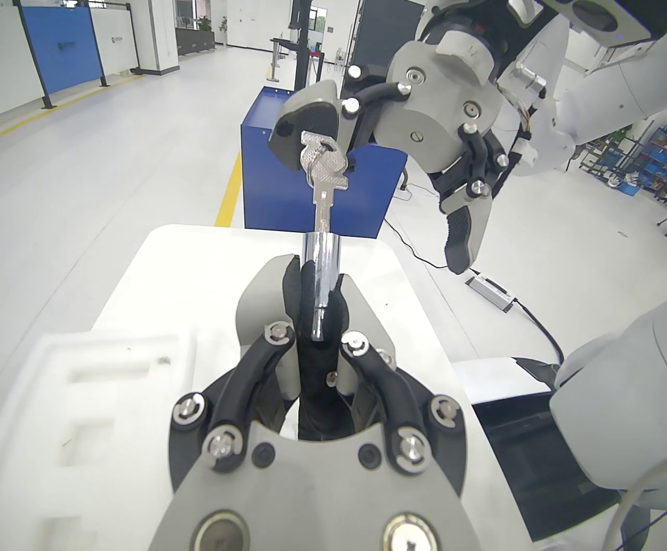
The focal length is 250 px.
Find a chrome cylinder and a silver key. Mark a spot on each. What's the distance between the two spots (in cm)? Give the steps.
Chrome cylinder: pixel (320, 246), depth ≈ 11.9 cm
Silver key: pixel (323, 157), depth ≈ 13.3 cm
Gap in the image plane ≈ 5.0 cm
Depth gap = 13.3 − 11.9 = 1.4 cm
Total distance = √(gap in the image plane² + depth gap²) = √(5.0² + 1.4²) = 5.2 cm
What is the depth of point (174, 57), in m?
4.759
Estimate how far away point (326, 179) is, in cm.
13.2
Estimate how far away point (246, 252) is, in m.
0.572
